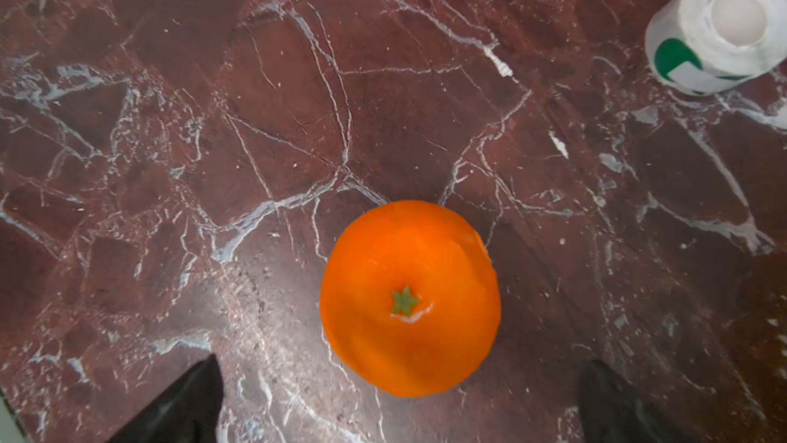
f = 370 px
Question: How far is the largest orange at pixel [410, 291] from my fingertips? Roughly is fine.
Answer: 4cm.

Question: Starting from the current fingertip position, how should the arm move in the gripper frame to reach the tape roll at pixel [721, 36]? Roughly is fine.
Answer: Right 16cm, then up 6cm, then forward 13cm.

